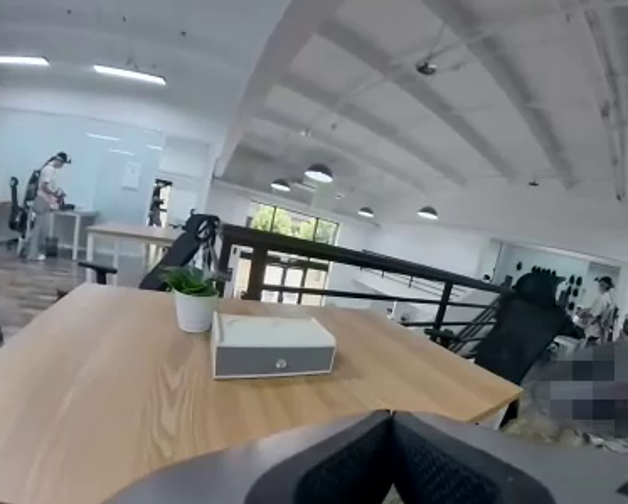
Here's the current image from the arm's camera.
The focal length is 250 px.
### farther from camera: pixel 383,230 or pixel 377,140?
Pixel 383,230, by depth.

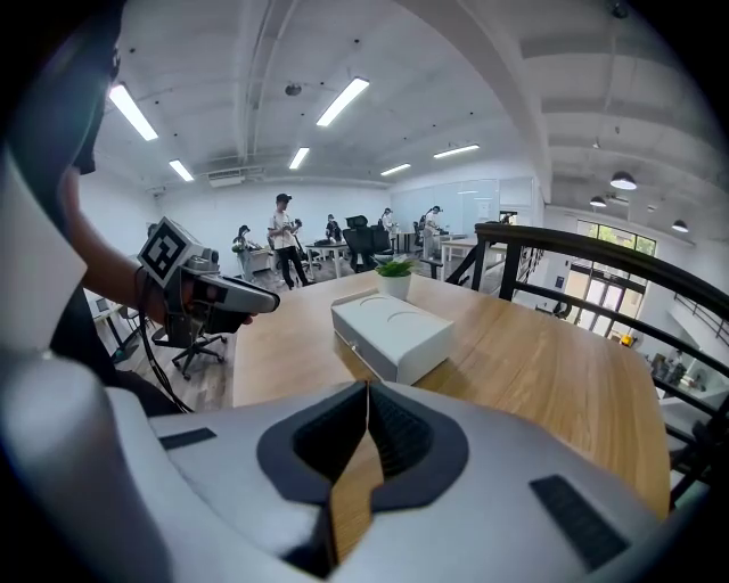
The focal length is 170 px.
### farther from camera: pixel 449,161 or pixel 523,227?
Pixel 449,161, by depth.

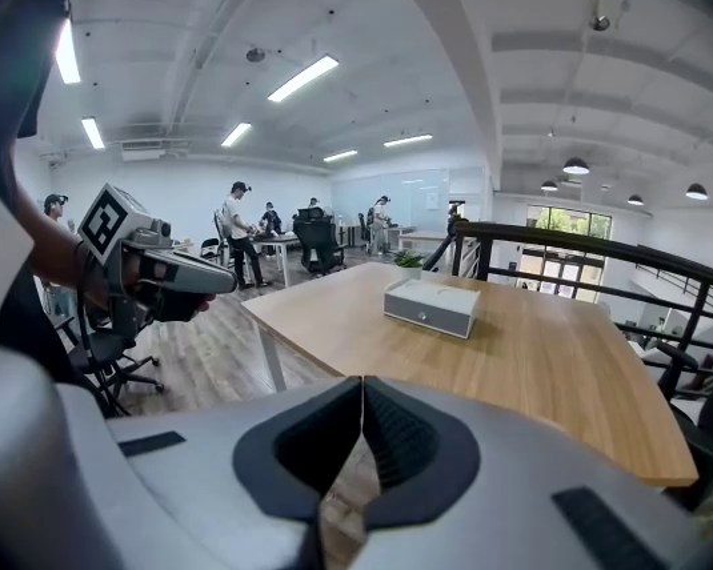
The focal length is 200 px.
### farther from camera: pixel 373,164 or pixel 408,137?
Pixel 373,164, by depth.

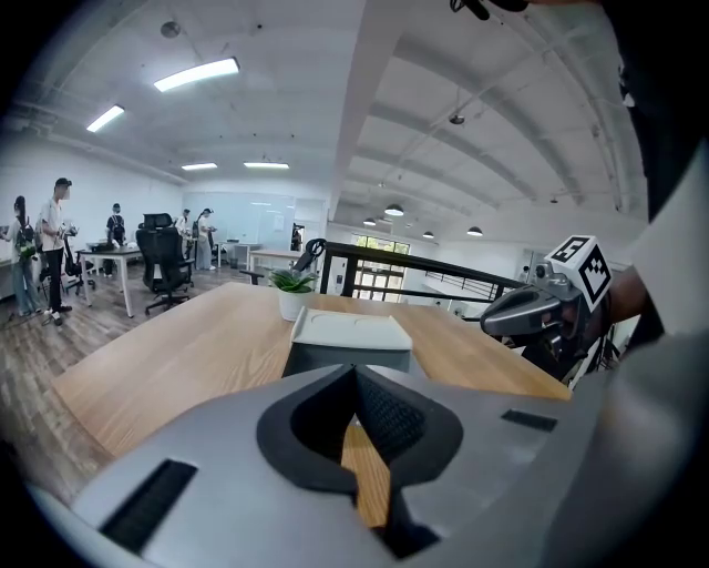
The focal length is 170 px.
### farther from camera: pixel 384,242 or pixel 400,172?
Pixel 384,242, by depth.

